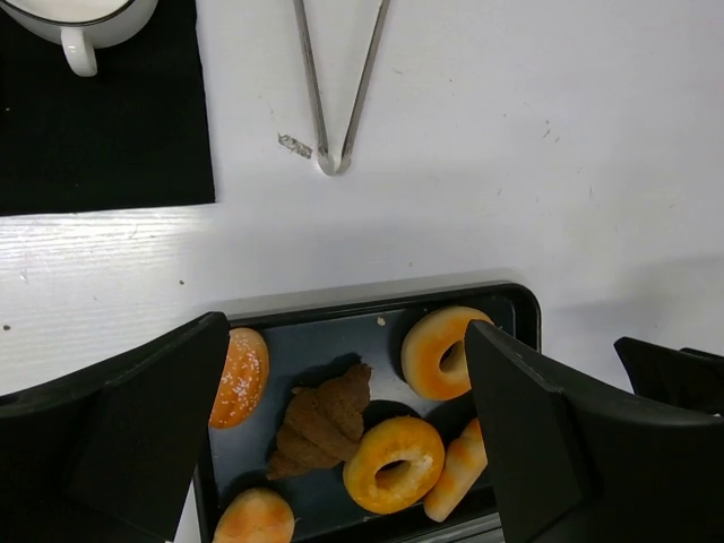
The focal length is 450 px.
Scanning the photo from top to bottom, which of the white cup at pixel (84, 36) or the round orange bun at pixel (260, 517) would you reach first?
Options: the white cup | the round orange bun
the white cup
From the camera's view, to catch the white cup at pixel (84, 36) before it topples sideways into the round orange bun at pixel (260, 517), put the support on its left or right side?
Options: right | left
right
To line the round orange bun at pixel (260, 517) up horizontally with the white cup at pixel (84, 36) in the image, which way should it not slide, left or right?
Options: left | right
right
